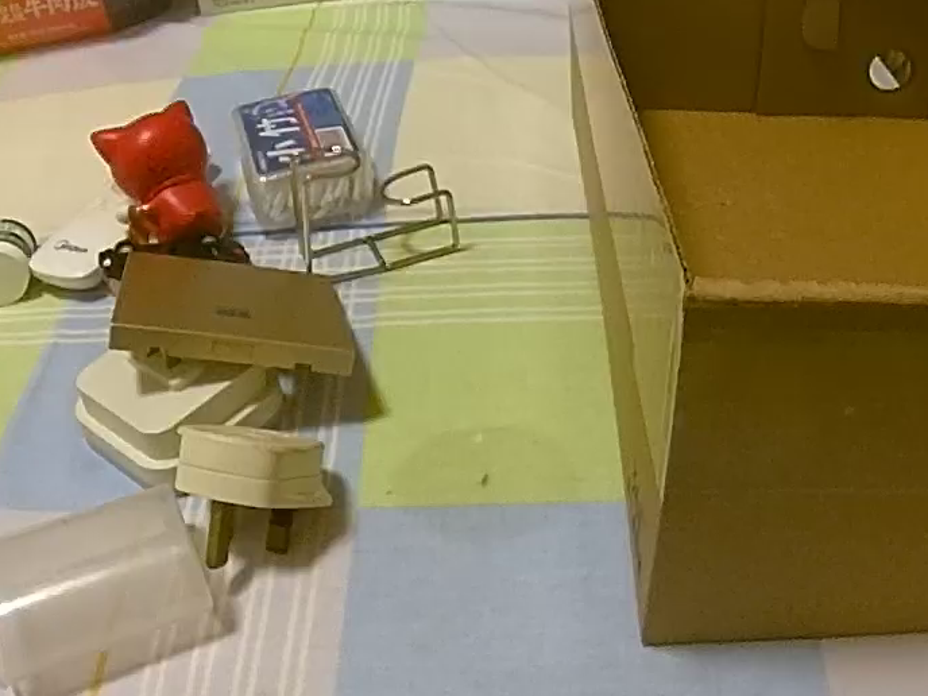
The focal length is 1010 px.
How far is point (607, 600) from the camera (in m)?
0.296
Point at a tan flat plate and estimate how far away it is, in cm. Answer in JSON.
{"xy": [231, 328], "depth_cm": 34.0}
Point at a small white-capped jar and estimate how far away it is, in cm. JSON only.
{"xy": [0, 262], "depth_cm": 42.7}
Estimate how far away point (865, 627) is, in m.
0.269
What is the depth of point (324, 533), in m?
0.327
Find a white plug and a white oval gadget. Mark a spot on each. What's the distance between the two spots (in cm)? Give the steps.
White plug: at (248, 478), depth ~ 29.6 cm
White oval gadget: at (73, 262), depth ~ 42.9 cm
Difference across the image ~ 13.8 cm
Depth difference = 42.9 - 29.6 = 13.3 cm
Distance = sqrt(difference across the image**2 + depth difference**2) = sqrt(13.8**2 + 13.3**2) = 19.2 cm
